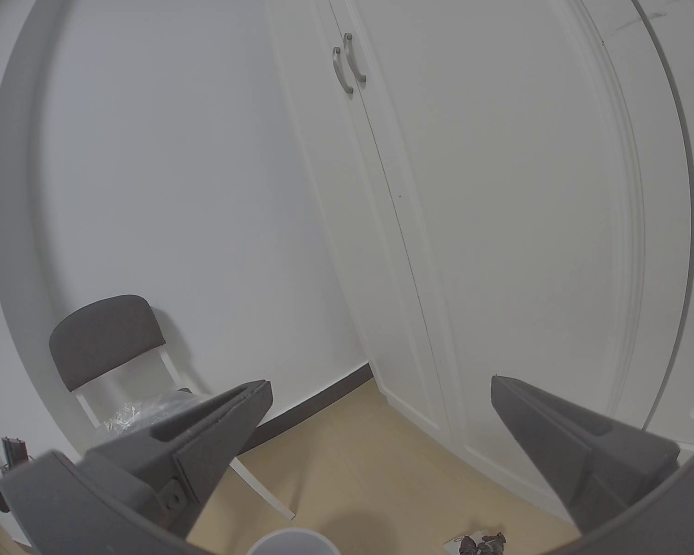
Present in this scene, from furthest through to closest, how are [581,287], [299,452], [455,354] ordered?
[299,452] > [455,354] > [581,287]

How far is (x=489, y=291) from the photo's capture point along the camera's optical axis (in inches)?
11.76

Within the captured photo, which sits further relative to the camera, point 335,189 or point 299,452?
point 299,452

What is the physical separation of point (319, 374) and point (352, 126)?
3.163 ft

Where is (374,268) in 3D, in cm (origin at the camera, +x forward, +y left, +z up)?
(55.9, -6.5, 2.0)

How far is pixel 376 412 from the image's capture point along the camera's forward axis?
92.4 centimetres

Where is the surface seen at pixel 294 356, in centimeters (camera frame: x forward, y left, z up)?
(98.0, 22.2, -32.9)

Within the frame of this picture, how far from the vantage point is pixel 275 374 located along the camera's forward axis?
949 millimetres

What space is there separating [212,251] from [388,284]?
2.136 ft

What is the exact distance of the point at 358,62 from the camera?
12.75 inches

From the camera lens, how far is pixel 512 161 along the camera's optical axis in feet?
0.659

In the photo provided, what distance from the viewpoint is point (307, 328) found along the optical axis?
3.269 feet

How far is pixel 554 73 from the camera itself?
4.68 inches

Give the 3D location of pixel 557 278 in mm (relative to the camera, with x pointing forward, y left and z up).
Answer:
(203, -231, -4)

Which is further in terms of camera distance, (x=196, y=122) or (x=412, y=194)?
(x=196, y=122)

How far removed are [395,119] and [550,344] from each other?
393 mm

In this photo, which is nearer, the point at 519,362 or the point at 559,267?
the point at 559,267

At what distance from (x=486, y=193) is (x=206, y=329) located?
3.098ft

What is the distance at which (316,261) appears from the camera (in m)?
0.987

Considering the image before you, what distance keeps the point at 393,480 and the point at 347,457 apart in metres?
0.199

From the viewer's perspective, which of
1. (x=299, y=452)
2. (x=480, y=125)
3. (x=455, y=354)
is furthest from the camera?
(x=299, y=452)

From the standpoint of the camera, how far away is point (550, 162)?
0.542 ft

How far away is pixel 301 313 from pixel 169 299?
0.505 m
